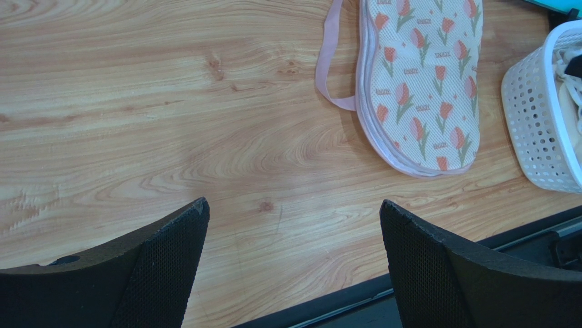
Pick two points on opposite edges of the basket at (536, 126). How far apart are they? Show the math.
True size: about 19.4 cm
Edges: (541, 46), (541, 187)
Size in pixels = 187 - 46 = 141 px
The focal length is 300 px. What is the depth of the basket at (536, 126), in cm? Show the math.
Distance = focal length * true size / size in pixels = 300 * 19.4 / 141 = 41.3 cm
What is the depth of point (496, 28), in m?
0.46
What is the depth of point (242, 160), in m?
0.34
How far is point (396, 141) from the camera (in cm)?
34.7
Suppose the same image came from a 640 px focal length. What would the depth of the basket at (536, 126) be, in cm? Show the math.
Distance = focal length * true size / size in pixels = 640 * 19.4 / 141 = 88.1 cm
